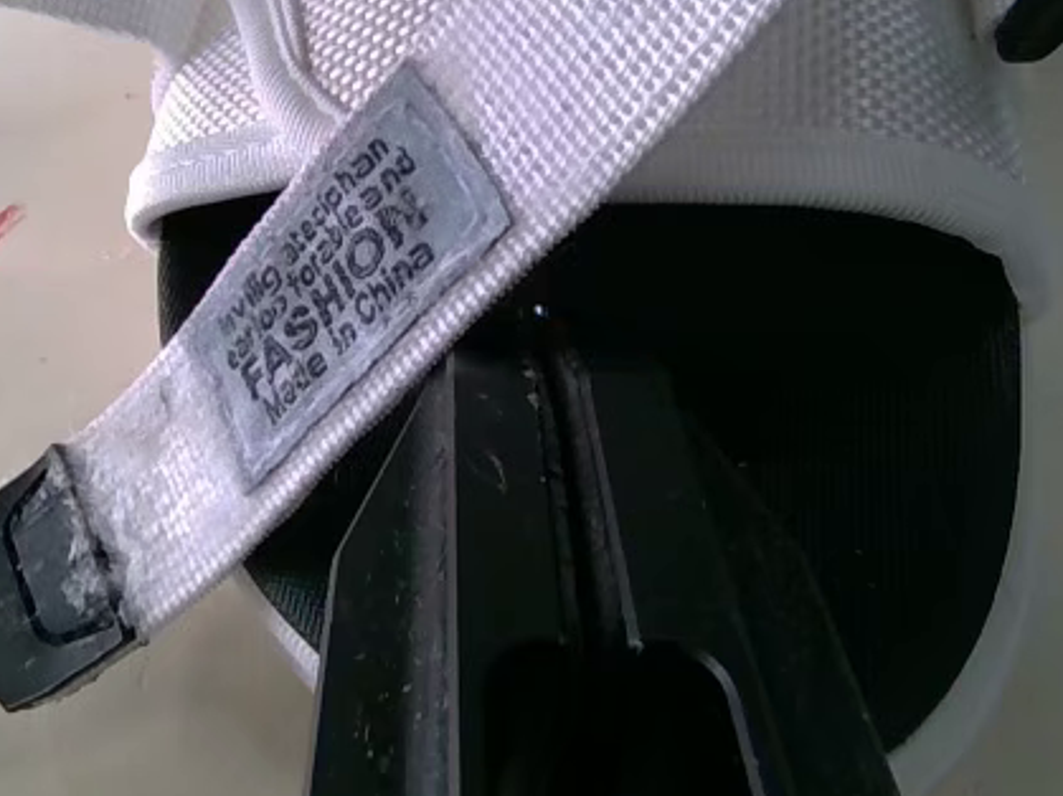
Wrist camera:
[request] From the camera's view, a person staring at the black buckle near x=31, y=581 hears 'look at the grey label near x=397, y=209'. Which way do they turn, right or left?
(A) right
(B) left
[reply] (A) right
[request] To wedge a folded napkin into the gap between the black buckle near x=31, y=581 and the grey label near x=397, y=209, which side of the black buckle near x=31, y=581 should it go against, from the camera's view: left or right?
(A) right
(B) left
[reply] (A) right
